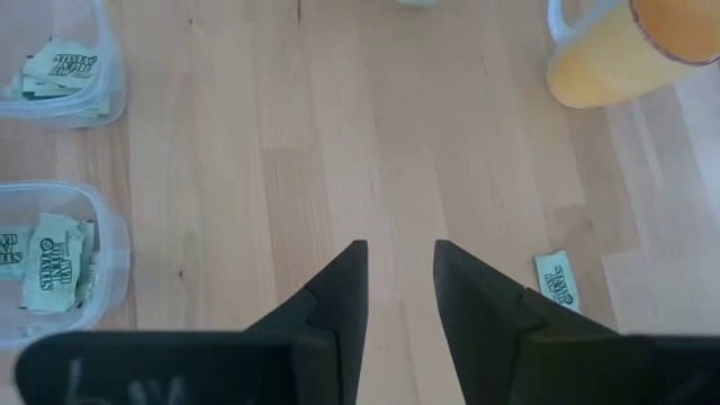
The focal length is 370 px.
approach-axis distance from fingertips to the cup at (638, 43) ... 0.182 m
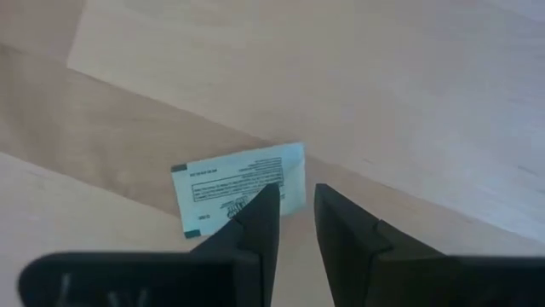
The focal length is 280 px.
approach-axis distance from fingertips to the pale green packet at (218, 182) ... 0.013 m
